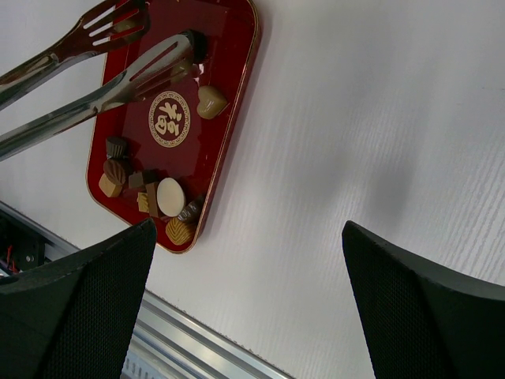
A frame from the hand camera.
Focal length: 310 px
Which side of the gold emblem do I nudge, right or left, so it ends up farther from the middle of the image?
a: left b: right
b
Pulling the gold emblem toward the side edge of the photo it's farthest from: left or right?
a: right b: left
a
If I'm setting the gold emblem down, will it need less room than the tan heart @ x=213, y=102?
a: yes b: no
b
